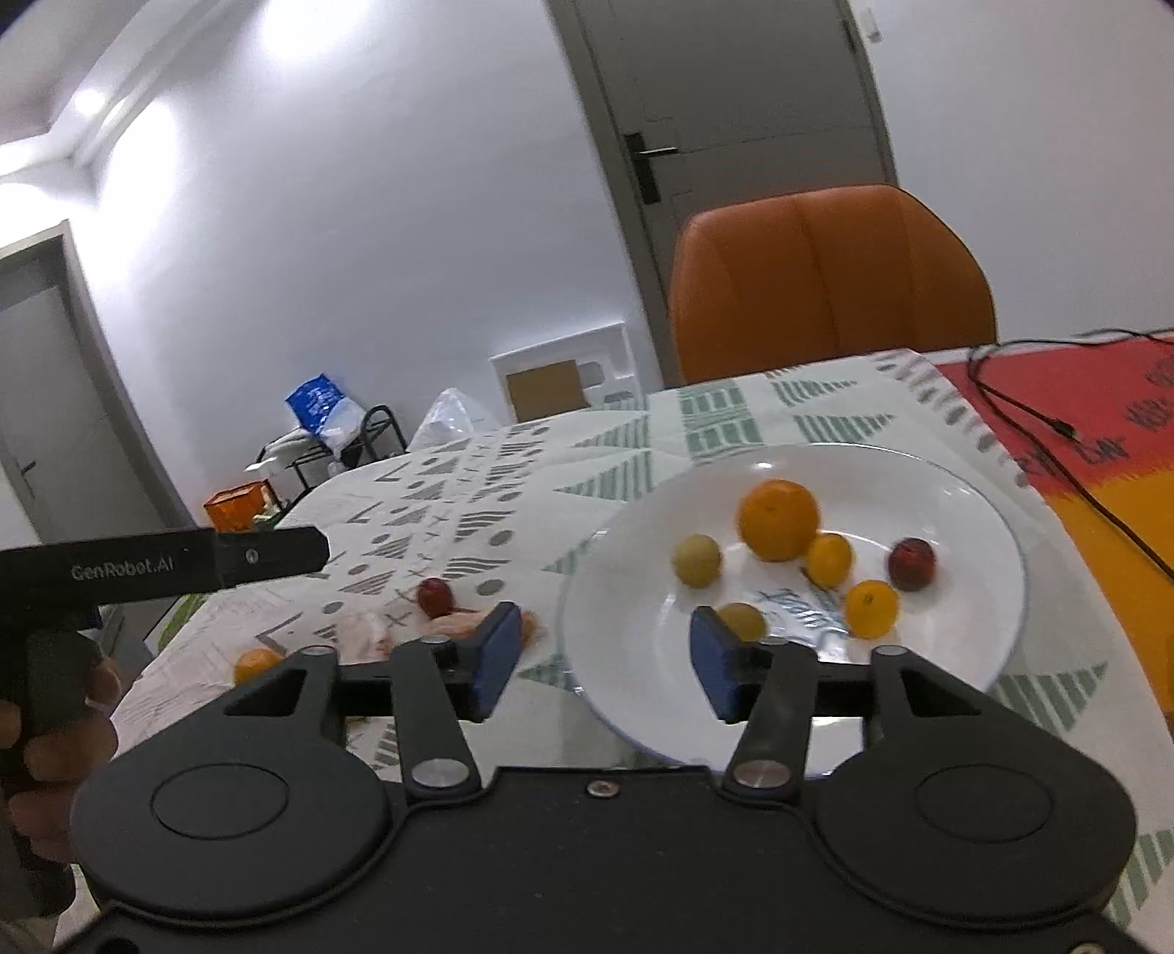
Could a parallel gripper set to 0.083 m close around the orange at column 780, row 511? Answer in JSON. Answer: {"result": true}
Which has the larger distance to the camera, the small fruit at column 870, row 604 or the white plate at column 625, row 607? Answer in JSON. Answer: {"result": "white plate"}
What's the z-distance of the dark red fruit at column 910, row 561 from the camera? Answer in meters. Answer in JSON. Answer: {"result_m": 0.22}
